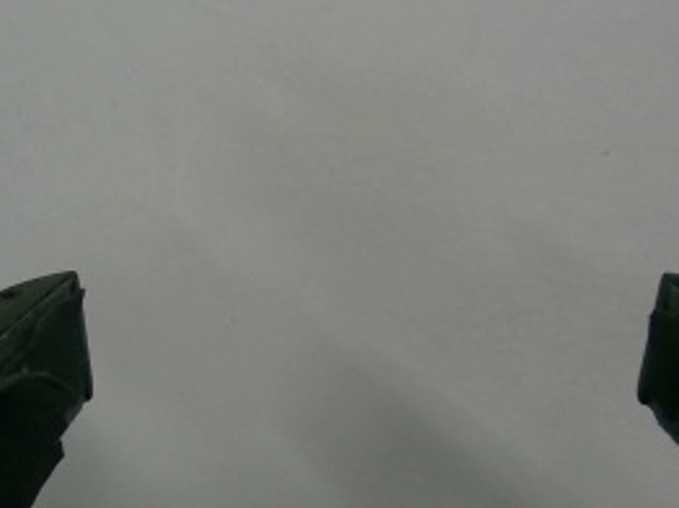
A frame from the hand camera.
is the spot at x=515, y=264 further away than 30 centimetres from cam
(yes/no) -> no
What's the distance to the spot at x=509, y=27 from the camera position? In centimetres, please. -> 20.3 centimetres or so.
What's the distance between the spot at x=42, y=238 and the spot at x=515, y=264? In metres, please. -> roughly 0.138 metres
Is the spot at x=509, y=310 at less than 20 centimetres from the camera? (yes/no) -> yes
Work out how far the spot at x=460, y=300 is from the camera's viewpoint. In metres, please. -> Maybe 0.160 metres.
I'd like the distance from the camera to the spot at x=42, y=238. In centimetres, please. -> That's 16.0 centimetres.
